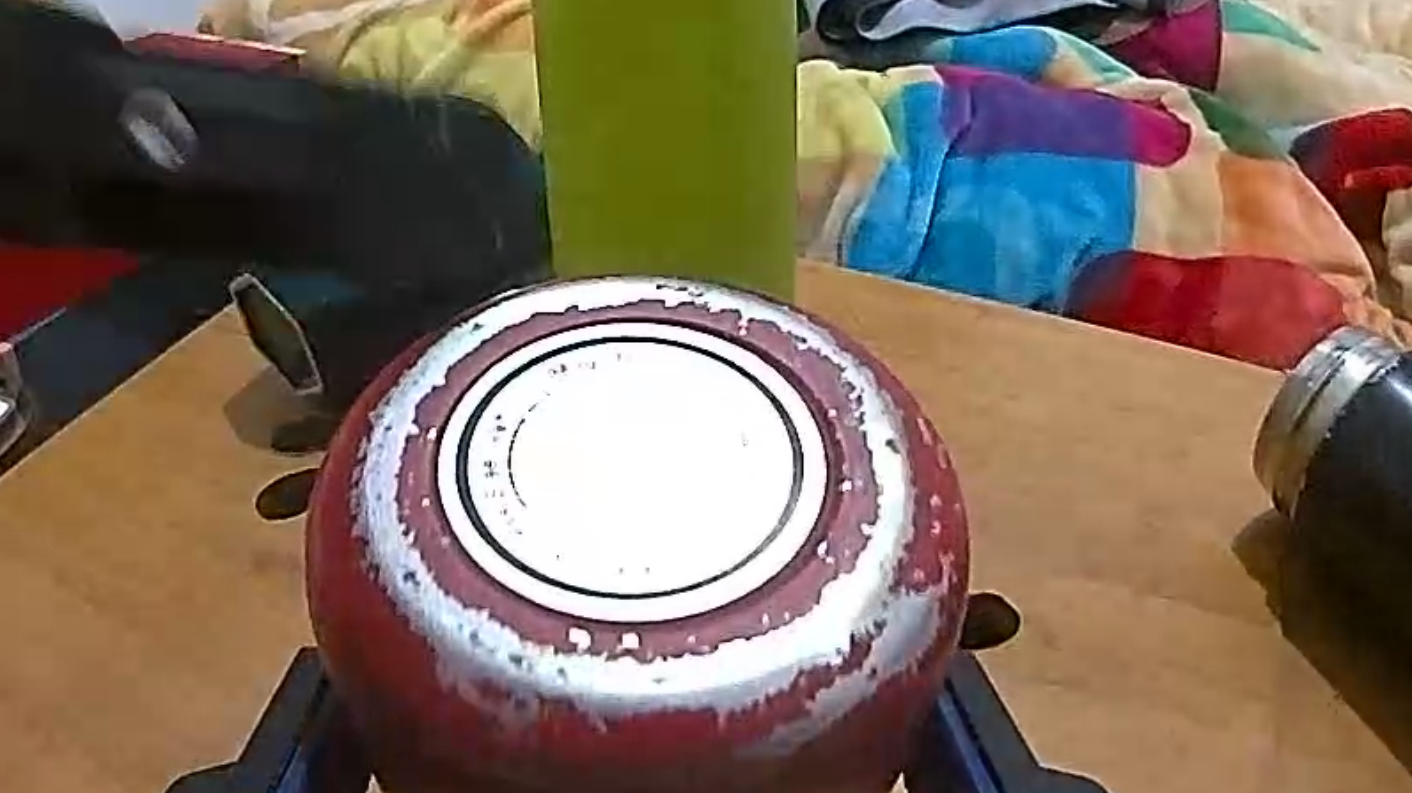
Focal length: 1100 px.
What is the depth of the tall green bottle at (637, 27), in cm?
25.4
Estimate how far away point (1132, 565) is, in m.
0.259
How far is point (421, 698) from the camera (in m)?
0.084
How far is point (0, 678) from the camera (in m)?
0.245
